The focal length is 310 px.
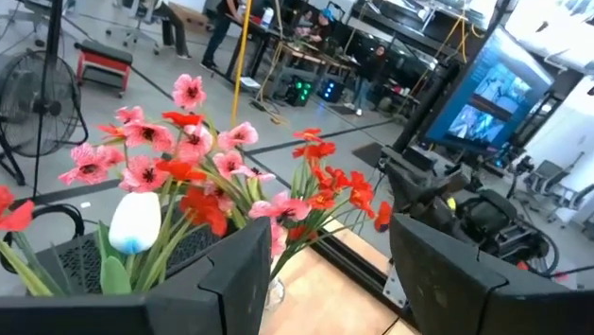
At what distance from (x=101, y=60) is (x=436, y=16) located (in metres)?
4.533

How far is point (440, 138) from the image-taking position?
1133mm

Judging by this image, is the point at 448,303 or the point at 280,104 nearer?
the point at 448,303

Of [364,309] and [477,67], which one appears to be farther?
[477,67]

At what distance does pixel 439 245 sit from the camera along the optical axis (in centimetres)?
7.8

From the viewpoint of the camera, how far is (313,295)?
1.876ft

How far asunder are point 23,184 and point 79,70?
4.562ft

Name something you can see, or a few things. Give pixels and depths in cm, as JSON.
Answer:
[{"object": "large monitor", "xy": [490, 92], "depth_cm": 112.6}, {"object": "floor fan", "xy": [33, 101], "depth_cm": 151.2}]

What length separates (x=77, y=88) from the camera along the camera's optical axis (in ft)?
5.926

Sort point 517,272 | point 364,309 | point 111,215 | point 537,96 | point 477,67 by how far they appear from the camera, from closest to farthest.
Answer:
point 517,272 → point 364,309 → point 477,67 → point 537,96 → point 111,215

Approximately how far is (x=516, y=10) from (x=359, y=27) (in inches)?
87.13

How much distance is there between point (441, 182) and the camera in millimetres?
494

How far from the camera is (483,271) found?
63 millimetres

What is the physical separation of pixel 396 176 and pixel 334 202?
8.09 inches

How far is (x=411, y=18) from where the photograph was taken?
4719 millimetres

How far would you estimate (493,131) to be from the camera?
130.0 cm

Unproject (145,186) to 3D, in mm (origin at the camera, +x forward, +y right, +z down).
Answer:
(243, -120, 15)

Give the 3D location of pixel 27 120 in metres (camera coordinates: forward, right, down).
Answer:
(1.537, -1.355, -0.235)
